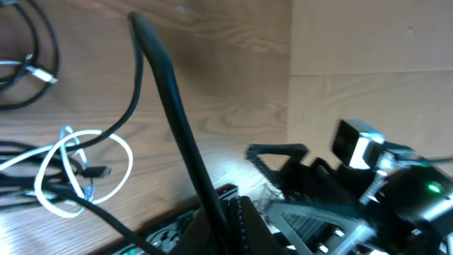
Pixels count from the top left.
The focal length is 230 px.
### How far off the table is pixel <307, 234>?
32.5 centimeters

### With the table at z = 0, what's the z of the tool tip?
32.4 centimeters

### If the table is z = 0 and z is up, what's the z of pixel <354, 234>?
35.8 centimeters

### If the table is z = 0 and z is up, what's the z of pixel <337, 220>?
34.5 centimeters

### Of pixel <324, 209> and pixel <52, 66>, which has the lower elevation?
Pixel <52, 66>

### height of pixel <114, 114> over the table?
0.0 centimeters

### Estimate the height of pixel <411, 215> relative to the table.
39.5 centimeters

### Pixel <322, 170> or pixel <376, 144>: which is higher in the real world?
Pixel <376, 144>

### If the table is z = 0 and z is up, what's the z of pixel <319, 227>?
33.3 centimeters

